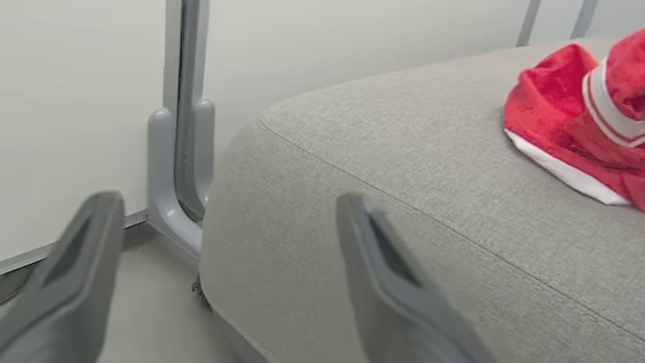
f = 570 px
Looking at this photo, what's the depth of the point at (105, 35), in millimeters?
664 mm
camera to the point at (507, 193) distance pls
(Unit: millimeters)
438 mm
If I'm looking through this camera, how far away is the point at (452, 274), in millimeters?
407 mm
Find the depth of the point at (490, 19). (Unit: millimeters)
1417 mm
Estimate the distance from the camera to the point at (418, 36). (Unit: millimeters)
1218 mm
Could you check if the point at (309, 166) is closer to the camera than 700 mm?
Yes
What depth does the camera see the point at (471, 7) at, in millimeters?
1322 mm
